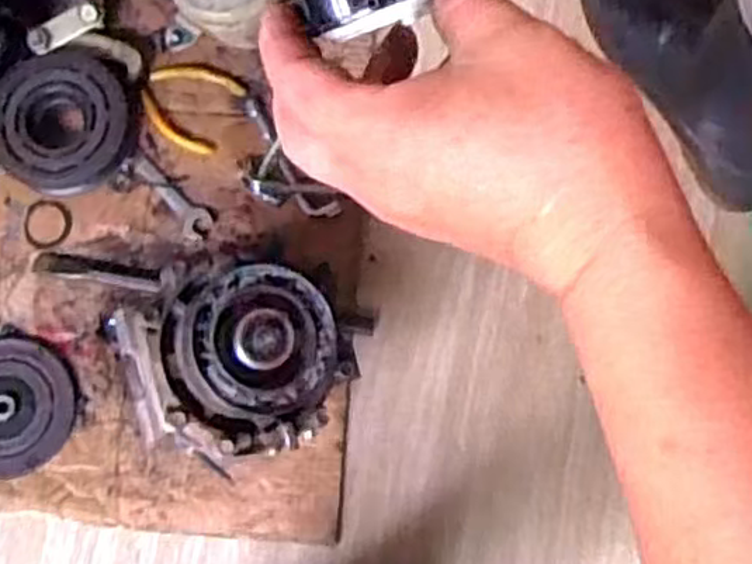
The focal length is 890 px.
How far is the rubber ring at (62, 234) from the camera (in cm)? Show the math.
Edge pixels: (22, 223), (73, 223)
Actual size: about 4.1 cm
Size in pixels = 73 - 22 = 51 px
Distance from the camera = focal length * actual size / size in pixels = 890 * 4.1 / 51 = 71.5 cm
